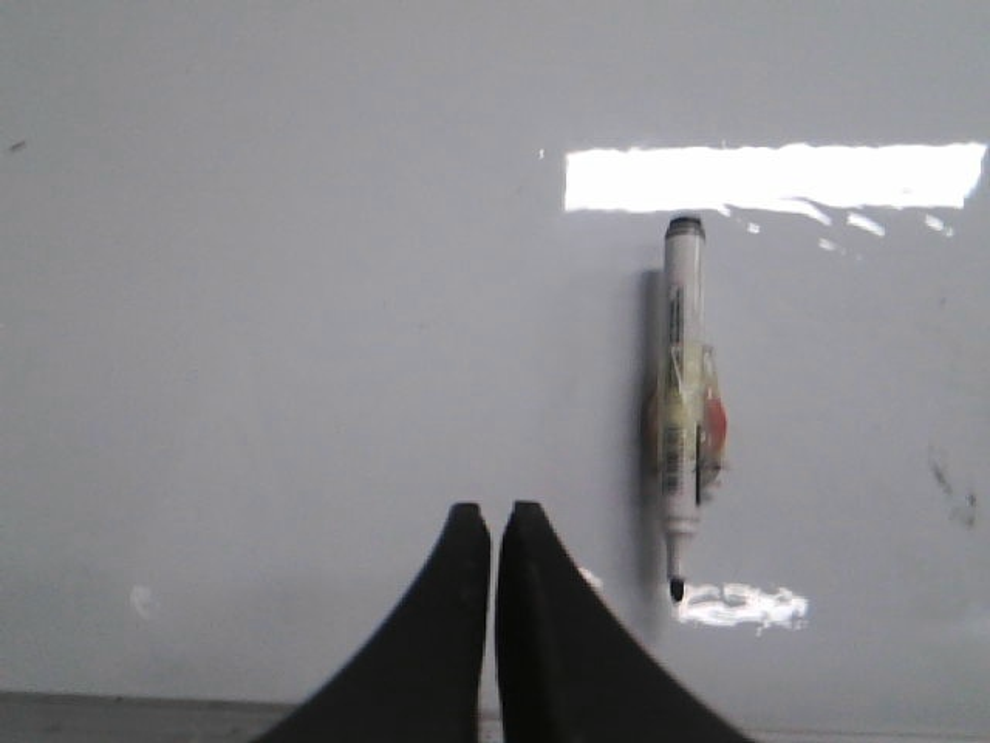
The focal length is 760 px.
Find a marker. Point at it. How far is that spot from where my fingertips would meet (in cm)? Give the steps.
Where the fingertips would meet: pixel (493, 557), depth ≈ 11.6 cm
Marker: pixel (682, 364), depth ≈ 27.5 cm
Forward = object depth - fingertip depth = 27.5 - 11.6 = 15.9 cm
Right of the fingertips ≈ 6.8 cm
Down from the fingertips ≈ -2.4 cm
Distance = √(forward² + right² + down²) = √(15.9² + 6.8² + (-2.4)²) = 17.5 cm
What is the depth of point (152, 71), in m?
0.335
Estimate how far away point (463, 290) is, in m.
0.312
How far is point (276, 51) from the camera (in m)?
0.340
